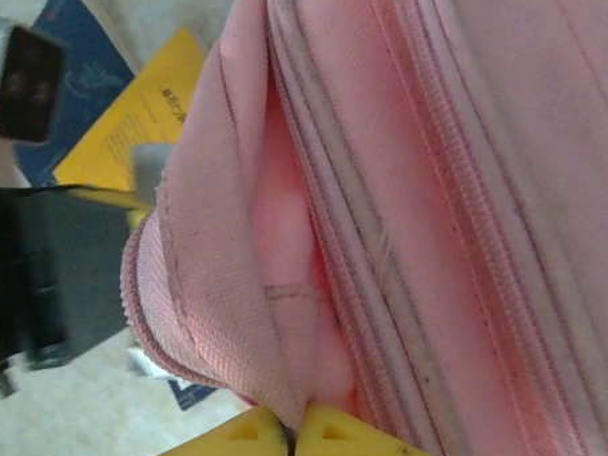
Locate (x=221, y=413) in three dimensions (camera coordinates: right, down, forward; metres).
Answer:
(-0.071, 0.159, 0.444)

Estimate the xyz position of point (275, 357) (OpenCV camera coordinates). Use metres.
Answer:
(-0.005, 0.021, 0.085)

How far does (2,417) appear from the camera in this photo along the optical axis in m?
0.603

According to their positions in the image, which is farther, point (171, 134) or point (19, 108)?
point (171, 134)

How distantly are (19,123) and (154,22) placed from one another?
329mm

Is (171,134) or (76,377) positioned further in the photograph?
(76,377)

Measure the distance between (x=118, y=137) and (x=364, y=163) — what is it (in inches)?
17.08

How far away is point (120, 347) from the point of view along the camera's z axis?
0.506 meters

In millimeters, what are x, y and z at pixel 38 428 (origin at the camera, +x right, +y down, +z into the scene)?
(-295, 223, 569)

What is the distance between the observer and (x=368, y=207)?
0.100m

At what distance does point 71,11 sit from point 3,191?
0.389m

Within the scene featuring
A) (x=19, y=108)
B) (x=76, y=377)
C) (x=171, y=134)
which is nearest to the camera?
(x=19, y=108)

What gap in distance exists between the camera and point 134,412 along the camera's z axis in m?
0.496

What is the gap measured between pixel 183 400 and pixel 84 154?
255 mm

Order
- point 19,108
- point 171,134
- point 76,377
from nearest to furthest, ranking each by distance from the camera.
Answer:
point 19,108 → point 171,134 → point 76,377

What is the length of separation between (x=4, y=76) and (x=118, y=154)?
30.9 centimetres

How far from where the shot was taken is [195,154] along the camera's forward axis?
9.2cm

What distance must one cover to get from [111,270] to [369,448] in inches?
4.98

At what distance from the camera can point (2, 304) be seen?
0.176 metres

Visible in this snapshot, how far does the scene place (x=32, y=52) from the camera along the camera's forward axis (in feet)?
0.641

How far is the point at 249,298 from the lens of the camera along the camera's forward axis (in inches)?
3.39

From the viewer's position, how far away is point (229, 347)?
83 millimetres
